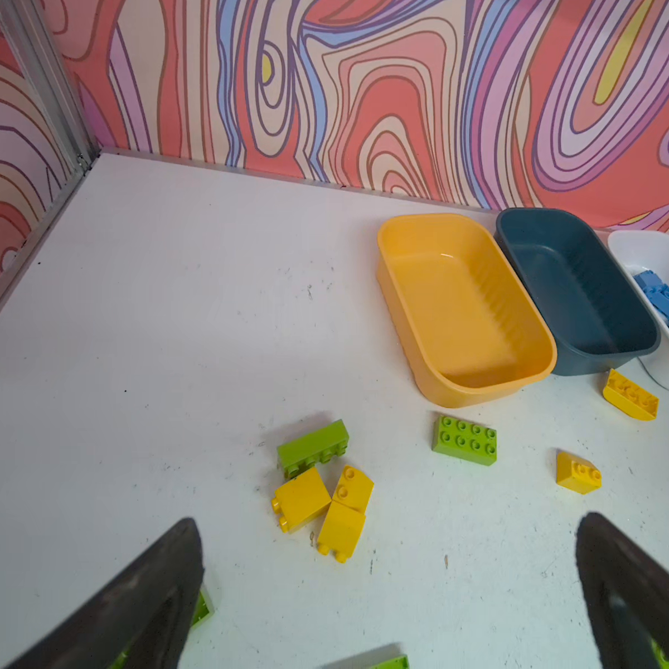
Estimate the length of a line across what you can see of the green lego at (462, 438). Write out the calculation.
Physical size ≈ 6.5 cm
Edges: (436, 432), (496, 448)
Size in the image = √((496 - 436)² + (448 - 432)²) = 62 px
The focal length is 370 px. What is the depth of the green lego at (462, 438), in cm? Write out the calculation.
Distance = focal length × physical size / size in the image = 370 × 6.5 / 62 = 38.8 cm
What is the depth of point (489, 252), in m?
0.502
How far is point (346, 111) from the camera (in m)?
0.553
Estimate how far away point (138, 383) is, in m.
0.371
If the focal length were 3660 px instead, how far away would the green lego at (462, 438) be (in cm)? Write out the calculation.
Distance = focal length × physical size / size in the image = 3660 × 6.5 / 62 = 383.7 cm
